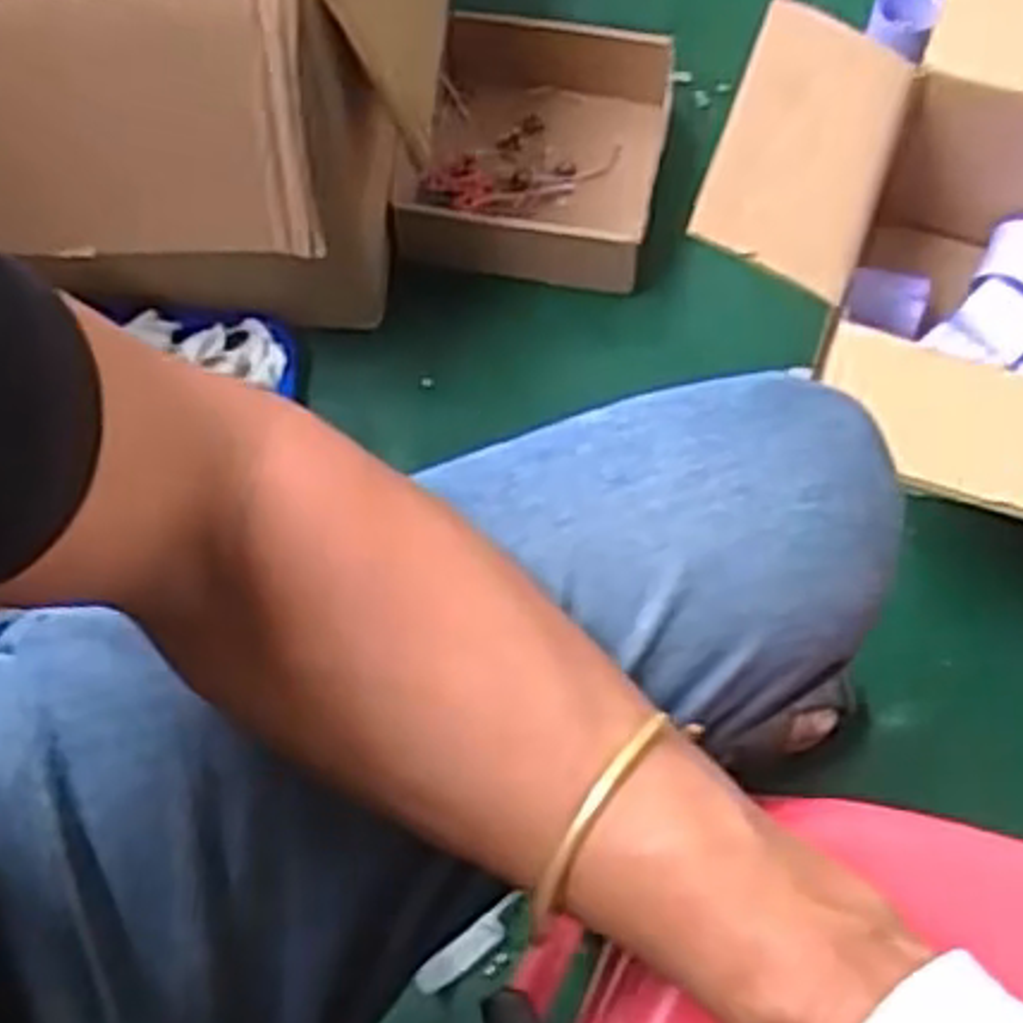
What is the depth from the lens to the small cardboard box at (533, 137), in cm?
104.2
